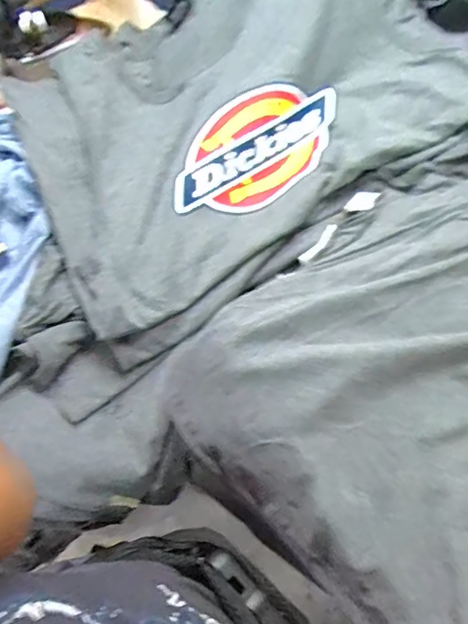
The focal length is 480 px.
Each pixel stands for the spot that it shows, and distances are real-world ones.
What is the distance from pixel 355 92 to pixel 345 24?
8.3 centimetres

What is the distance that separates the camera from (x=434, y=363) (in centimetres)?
44.7

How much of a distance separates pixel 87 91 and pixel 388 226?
440 mm

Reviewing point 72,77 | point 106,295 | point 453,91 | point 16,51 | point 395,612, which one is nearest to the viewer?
point 395,612

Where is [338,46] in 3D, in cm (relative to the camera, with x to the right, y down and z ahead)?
(13.1, -33.1, 61.6)

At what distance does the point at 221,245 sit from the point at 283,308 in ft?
0.49

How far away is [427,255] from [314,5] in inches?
14.34

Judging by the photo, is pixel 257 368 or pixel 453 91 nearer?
pixel 257 368

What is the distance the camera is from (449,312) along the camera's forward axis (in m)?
0.47

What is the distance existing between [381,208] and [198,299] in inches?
9.32

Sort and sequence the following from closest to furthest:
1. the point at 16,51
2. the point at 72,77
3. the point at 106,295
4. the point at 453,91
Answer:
the point at 106,295, the point at 453,91, the point at 72,77, the point at 16,51

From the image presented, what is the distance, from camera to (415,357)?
44.6 centimetres

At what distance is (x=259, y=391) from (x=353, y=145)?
1.095ft

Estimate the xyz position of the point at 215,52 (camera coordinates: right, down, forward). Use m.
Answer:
(-0.025, -0.344, 0.654)

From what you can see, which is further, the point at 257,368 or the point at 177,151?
the point at 177,151

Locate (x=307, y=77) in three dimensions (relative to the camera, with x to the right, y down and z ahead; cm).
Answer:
(9.3, -29.6, 62.3)

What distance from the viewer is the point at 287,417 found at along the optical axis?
437 millimetres

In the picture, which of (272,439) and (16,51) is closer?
(272,439)

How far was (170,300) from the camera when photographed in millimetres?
554

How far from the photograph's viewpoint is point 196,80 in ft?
2.16

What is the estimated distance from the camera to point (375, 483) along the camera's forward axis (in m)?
0.43

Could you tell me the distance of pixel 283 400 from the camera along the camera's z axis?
0.44 metres

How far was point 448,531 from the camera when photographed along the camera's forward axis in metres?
0.41
